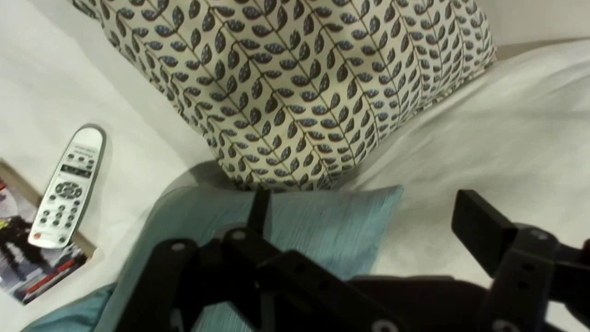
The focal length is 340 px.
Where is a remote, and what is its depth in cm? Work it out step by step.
Location: (69, 186)
Edges: (45, 248), (98, 126)
Apparent size = sqrt((98 - 45)^2 + (248 - 126)^2) = 133 px
Real size: about 17.7 cm
Distance = focal length * real size / apparent size = 340 * 17.7 / 133 = 45.2 cm
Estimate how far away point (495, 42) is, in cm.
60.1
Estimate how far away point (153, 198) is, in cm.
51.7
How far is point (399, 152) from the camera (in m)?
0.49
